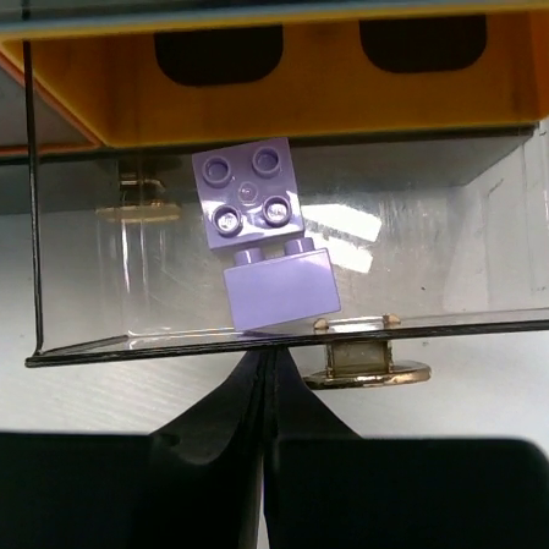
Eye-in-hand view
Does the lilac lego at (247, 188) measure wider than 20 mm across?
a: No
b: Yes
b
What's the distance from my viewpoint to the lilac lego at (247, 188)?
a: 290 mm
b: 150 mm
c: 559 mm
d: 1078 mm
b
